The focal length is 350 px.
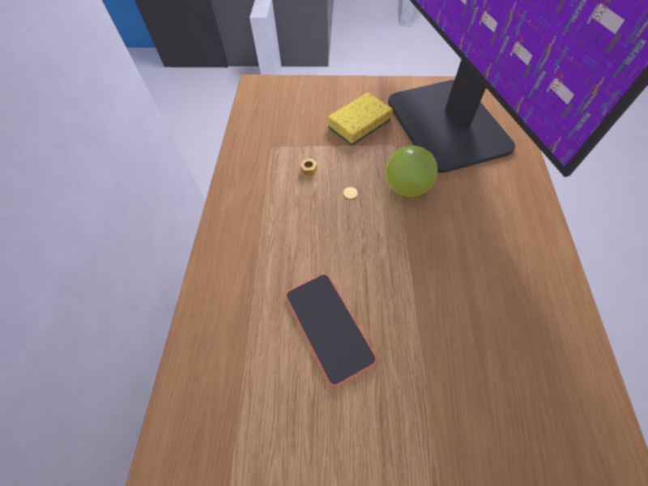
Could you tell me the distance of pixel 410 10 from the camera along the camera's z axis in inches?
82.36

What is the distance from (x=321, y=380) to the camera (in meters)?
0.44

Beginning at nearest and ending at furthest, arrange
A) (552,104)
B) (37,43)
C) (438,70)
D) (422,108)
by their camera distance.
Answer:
(552,104) < (37,43) < (422,108) < (438,70)

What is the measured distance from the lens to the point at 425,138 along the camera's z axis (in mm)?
638

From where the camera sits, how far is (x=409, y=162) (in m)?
0.53

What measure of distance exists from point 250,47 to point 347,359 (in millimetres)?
1942

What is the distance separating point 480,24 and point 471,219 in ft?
0.93

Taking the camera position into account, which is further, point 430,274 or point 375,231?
point 375,231

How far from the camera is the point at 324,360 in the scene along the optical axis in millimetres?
445

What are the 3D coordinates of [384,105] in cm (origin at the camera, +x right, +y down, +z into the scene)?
(11.4, -25.9, 66.1)

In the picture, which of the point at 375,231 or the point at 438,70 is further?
the point at 438,70

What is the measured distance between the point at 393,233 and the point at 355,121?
234 millimetres

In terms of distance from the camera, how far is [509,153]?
619 millimetres

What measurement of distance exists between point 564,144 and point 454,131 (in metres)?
0.24

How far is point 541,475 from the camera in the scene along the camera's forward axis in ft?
1.26

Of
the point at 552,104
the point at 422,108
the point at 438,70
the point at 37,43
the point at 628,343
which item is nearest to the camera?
the point at 552,104

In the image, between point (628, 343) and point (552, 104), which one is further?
point (628, 343)

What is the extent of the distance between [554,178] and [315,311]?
1508mm

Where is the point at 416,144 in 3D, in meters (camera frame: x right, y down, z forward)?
(0.168, -0.178, 0.632)

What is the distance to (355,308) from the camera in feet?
1.60

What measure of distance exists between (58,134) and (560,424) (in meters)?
0.83

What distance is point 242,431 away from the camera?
0.41 meters

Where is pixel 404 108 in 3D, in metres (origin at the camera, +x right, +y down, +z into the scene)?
(0.157, -0.263, 0.682)
